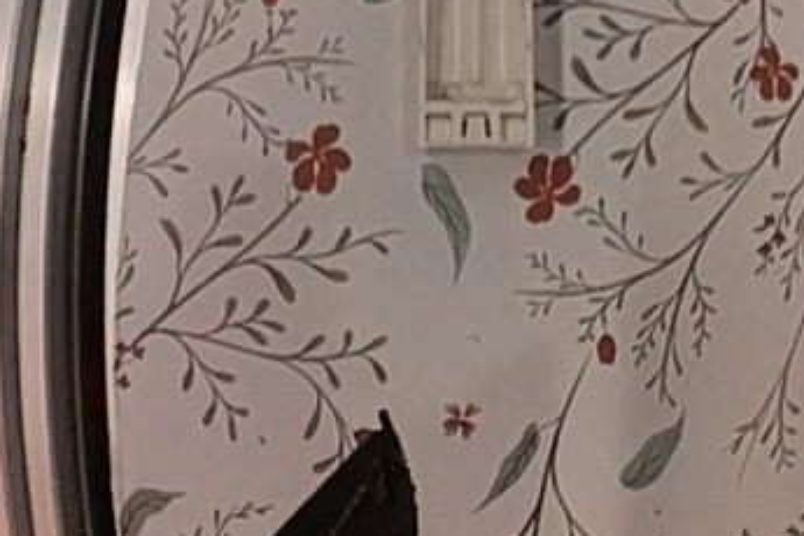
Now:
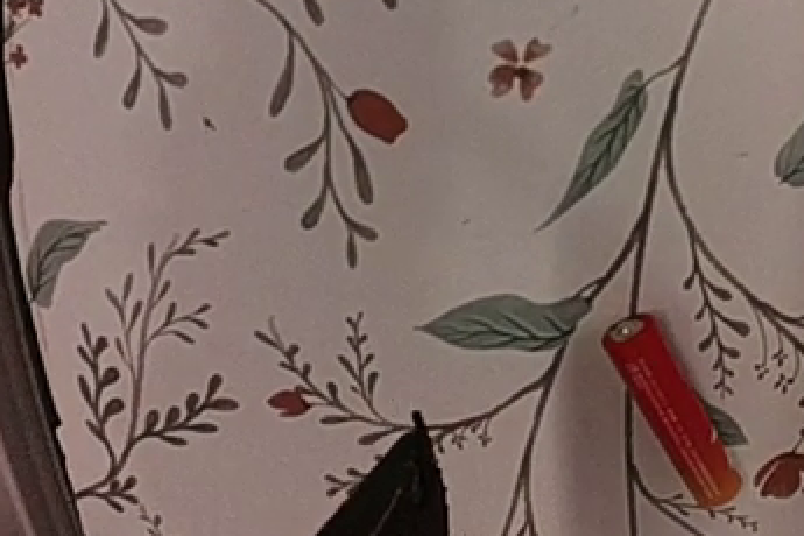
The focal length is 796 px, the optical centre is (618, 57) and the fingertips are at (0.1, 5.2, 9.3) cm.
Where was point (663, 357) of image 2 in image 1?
out of view
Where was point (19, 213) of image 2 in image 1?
[118, 484]
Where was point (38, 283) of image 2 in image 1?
[128, 526]
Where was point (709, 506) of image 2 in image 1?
out of view
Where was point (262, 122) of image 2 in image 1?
[299, 442]
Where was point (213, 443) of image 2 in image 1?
out of view
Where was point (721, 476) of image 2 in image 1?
out of view
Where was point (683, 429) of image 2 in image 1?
out of view
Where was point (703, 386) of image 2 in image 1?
out of view
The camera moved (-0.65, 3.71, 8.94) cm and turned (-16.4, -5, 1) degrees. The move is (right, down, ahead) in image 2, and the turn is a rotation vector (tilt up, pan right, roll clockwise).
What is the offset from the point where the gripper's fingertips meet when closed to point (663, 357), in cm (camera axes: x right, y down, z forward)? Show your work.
Same point in image 1: out of view, so can't triangulate
Depth: about 13.4 cm
Right of the camera: about 0.8 cm
Down from the camera: about 5.3 cm
Offset = (right, down, depth) - fingertips = (0.8, 5.3, 13.4) - (0.1, 5.2, 9.3) = (0.7, 0.1, 4.1) cm
Between the fingers? no
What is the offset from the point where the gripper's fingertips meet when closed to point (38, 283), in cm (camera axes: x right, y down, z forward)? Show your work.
Same point in image 1: (128, 526)
Lens distortion: too large to triangulate
Depth: about 12.7 cm
Right of the camera: about -11.8 cm
Down from the camera: about 4.6 cm
Offset = (right, down, depth) - fingertips = (-11.8, 4.6, 12.7) - (0.1, 5.2, 9.3) = (-11.9, -0.6, 3.4) cm
Between the fingers? no
